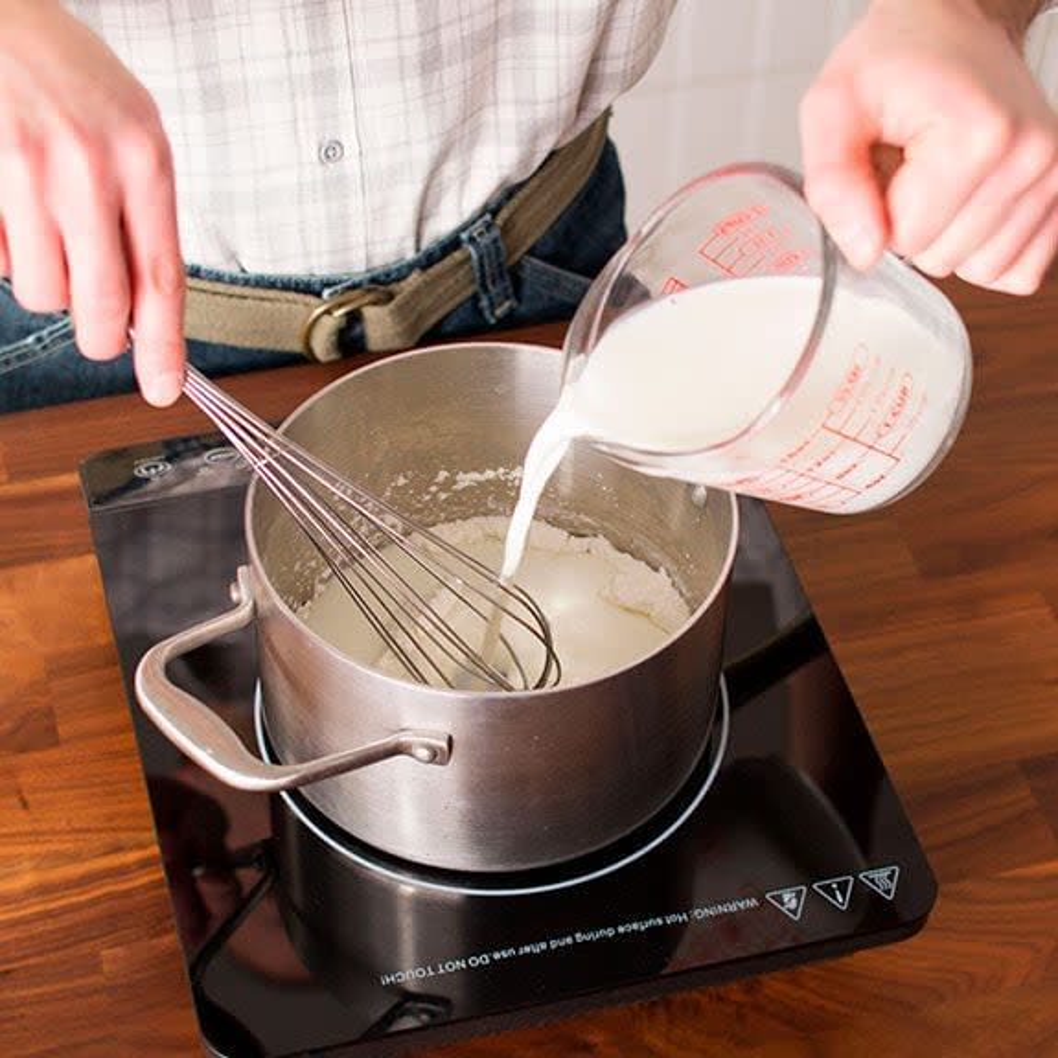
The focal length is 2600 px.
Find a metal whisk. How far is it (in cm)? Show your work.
Position in the image: (387, 580)
Endpoints: (184, 381), (538, 687)
Size in pixels = sqrt((538 - 184)**2 + (687 - 381)**2) = 468 px
True size ~ 18.8 cm
Depth = focal length * true size / size in pixels = 2600 * 18.8 / 468 = 104.4 cm
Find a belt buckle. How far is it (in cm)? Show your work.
Position in the image: (339, 313)
Endpoints: (302, 346), (389, 287)
Size in pixels = sqrt((389 - 302)**2 + (346 - 287)**2) = 105 px
True size ~ 4.9 cm
Depth = focal length * true size / size in pixels = 2600 * 4.9 / 105 = 121.3 cm
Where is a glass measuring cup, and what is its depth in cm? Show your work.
Position in the image: (766, 352)
Endpoints: (589, 297), (961, 418)
Size in pixels = sqrt((961 - 589)**2 + (418 - 297)**2) = 391 px
True size ~ 14.2 cm
Depth = focal length * true size / size in pixels = 2600 * 14.2 / 391 = 94.4 cm
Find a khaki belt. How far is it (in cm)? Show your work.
Position in the image: (394, 299)
Endpoints: (195, 339), (597, 162)
Size in pixels = sqrt((597 - 195)**2 + (339 - 162)**2) = 439 px
True size ~ 20.7 cm
Depth = focal length * true size / size in pixels = 2600 * 20.7 / 439 = 122.6 cm
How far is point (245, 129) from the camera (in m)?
1.168
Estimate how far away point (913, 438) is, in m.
0.939
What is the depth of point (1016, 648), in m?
1.088
